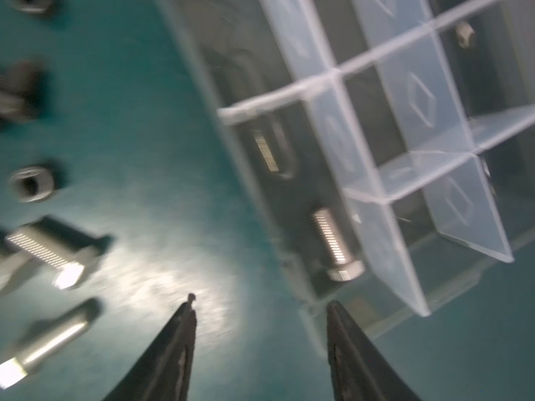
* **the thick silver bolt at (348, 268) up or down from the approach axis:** down
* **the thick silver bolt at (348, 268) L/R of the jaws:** right
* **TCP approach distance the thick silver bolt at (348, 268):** 0.071 metres
